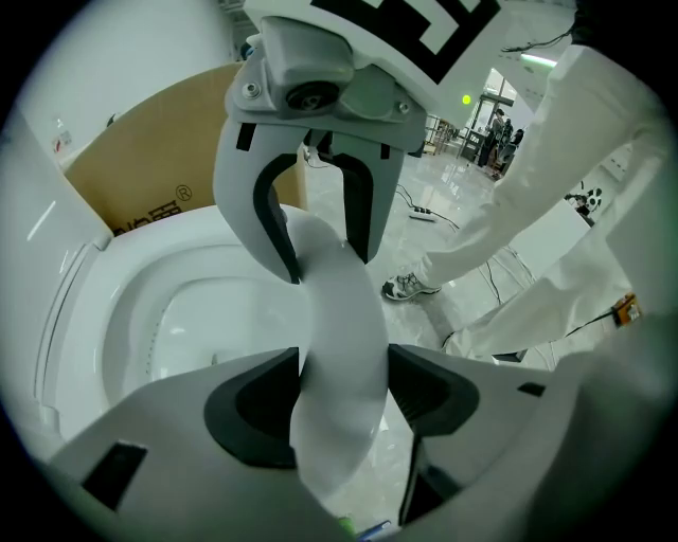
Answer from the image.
[request] Taking depth into account, what's the distance between the spot at pixel (x=463, y=172) and the toilet seat near (x=344, y=318)? Tell me briefly. Write missing for anything that's not in the picture.
[reply] ~3.420m
